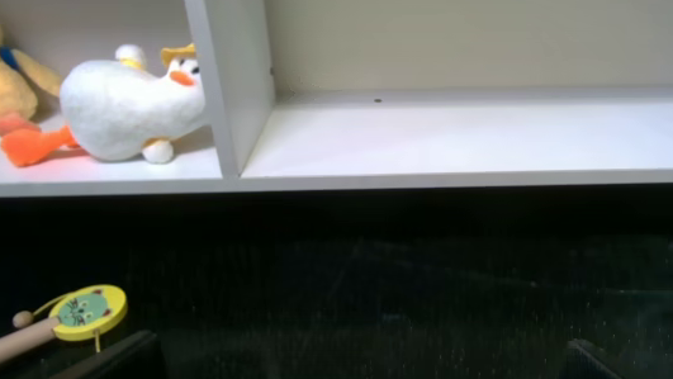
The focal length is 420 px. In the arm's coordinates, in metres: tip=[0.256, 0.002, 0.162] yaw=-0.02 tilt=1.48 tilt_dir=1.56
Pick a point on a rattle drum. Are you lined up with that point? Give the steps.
Rattle drum: pixel (71, 314)
Where the gripper would land, going straight down: below the picture
Gap right in the picture ~ -0.219 m
Gap up in the picture ~ 0.136 m
Picture right, in the arm's axes = (cos(yaw), sin(yaw)) = (cos(-0.02), sin(-0.02)) = (1.000, -0.020)
Picture up, in the arm's axes = (-sin(yaw), cos(yaw)) = (0.020, 1.000)
Move = gap right * picture right + gap up * picture up = -0.219 * (1.000, -0.020) + 0.136 * (0.020, 1.000) = (-0.216, 0.140) m
Goal = tip + move = (0.256, 0.002) + (-0.216, 0.140) = (0.040, 0.142) m
Length of the move = sqrt((-0.216)**2 + 0.140**2) = 0.257 m
Lined up (within 0.02 m)? 0.257 >= 0.02, so no
